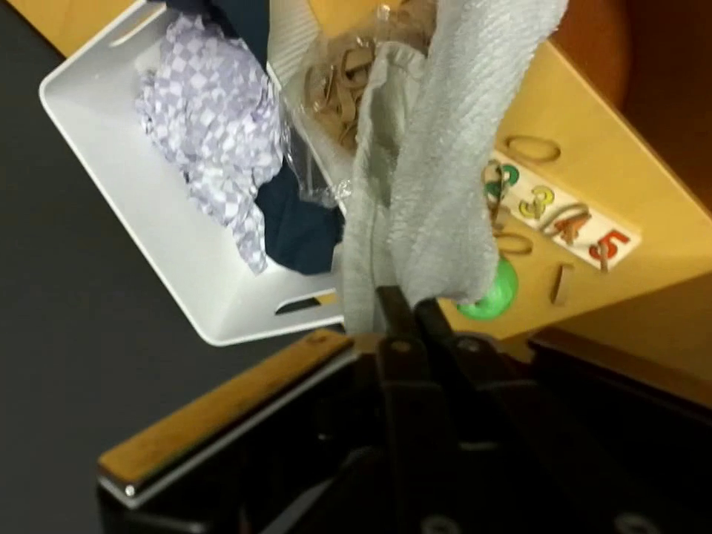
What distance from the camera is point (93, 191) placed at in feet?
2.282

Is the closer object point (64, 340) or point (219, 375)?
point (64, 340)

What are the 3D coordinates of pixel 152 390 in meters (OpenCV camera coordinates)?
(-0.244, 0.148, 0.636)

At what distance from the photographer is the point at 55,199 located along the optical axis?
2.164 ft

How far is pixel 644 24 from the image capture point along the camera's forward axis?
0.752m

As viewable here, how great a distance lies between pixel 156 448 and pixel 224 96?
1.714ft

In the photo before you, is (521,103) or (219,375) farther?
(219,375)

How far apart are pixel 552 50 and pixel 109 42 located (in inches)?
17.82

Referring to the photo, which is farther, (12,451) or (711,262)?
(711,262)

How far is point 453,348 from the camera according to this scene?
125 millimetres

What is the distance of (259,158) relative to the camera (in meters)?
0.543

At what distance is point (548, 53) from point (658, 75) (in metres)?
0.286

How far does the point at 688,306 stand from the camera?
60.0cm

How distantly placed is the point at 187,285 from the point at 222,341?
0.087 m

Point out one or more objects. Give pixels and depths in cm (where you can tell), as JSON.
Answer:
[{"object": "white towel", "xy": [448, 164]}, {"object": "crumpled purple-white checkered cloth", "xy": [211, 125], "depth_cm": 55.5}, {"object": "white basket", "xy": [118, 190], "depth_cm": 64.2}, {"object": "number board", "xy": [582, 216], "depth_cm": 62.6}, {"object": "dark blue cloth", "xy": [300, 229], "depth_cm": 60.0}]

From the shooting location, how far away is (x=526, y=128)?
0.602 m

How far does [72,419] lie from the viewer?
57.5 centimetres

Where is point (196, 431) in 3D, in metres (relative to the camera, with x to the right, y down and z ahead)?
(-0.027, 0.028, 0.092)
